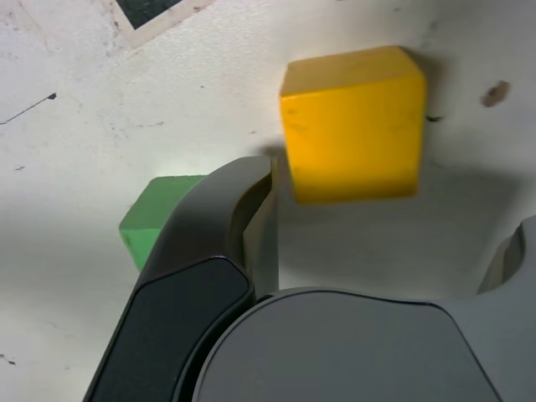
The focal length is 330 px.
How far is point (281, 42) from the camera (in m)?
0.121
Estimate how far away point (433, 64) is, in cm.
12.0
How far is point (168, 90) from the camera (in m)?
0.136
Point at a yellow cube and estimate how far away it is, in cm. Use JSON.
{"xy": [351, 126], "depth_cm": 10.0}
